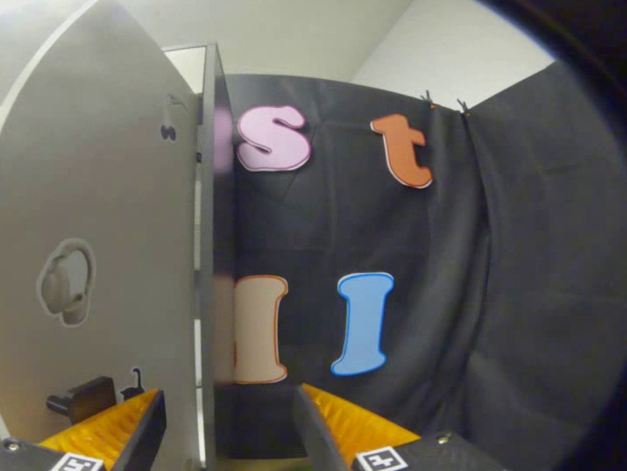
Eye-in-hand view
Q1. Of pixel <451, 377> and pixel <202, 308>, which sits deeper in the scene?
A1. Pixel <451, 377>

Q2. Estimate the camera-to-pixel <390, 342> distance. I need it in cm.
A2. 72.9 centimetres

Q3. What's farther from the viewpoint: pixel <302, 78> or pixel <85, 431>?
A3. Pixel <302, 78>

